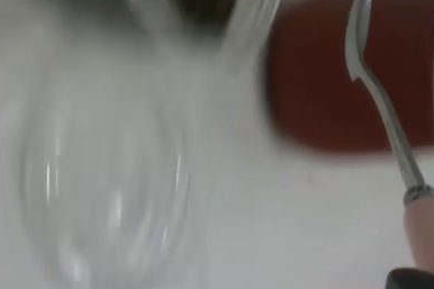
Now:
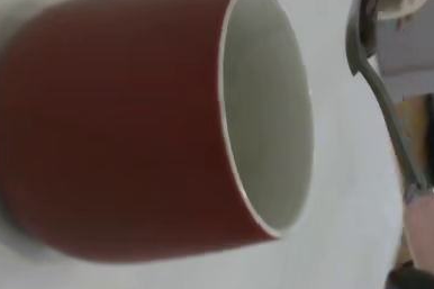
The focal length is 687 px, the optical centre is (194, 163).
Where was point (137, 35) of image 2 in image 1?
[397, 2]
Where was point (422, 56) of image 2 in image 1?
out of view
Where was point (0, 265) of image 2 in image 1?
[262, 133]
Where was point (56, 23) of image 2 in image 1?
out of view
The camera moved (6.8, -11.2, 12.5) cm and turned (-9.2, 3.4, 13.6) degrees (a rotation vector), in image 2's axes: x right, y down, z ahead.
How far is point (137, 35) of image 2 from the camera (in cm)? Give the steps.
Same point in image 1: (397, 2)
Lens distortion: small
Without the rotation = (397, 2) rotated by (9.2, -3.4, -13.6) degrees = (306, -157)
Shift in y = -157 - 35 = -192 px
Pixels from centre = -157 - 163 = -320 px
Depth = (focal length · move down - pixels from centre · move ahead) / shift = (687 · (-11.2) - (-320) · 12.5) / (-192) = (-7694.4 - (-4000)) / (-192) = -3694.4 / (-192) = 19.2 cm
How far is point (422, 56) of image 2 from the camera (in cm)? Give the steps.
Same point in image 1: out of view, so can't triangulate
Depth by eye ≈ 170.3 cm
